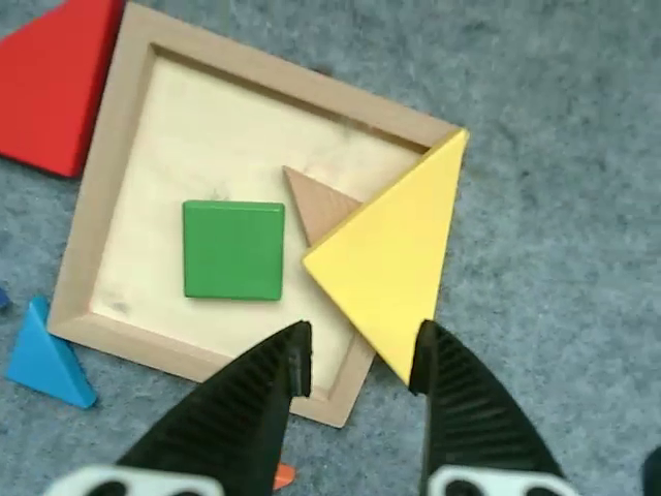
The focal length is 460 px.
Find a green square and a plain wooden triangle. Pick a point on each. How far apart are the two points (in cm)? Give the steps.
Green square: at (232, 238), depth ≈ 16.6 cm
Plain wooden triangle: at (322, 206), depth ≈ 16.4 cm
Offset in the image plane ≈ 3.4 cm
Depth offset = 16.6 − 16.4 = 0.2 cm
Total distance = √(offset in the image plane² + depth offset²) = √(3.4² + 0.2²) = 3.4 cm
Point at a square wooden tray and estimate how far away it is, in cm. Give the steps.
Location: (205, 116)
Edges: (179, 375), (292, 64)
Span in pixels = √((292 − 179)² + (375 − 64)²) = 331 px
True span ≈ 12.3 cm
Depth = focal length × true span / span in pixels = 460 × 12.3 / 331 = 17.1 cm
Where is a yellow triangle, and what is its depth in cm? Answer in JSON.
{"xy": [377, 264], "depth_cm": 16.3}
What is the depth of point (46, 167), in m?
0.164
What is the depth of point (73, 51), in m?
0.155
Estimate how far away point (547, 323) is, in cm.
18.3
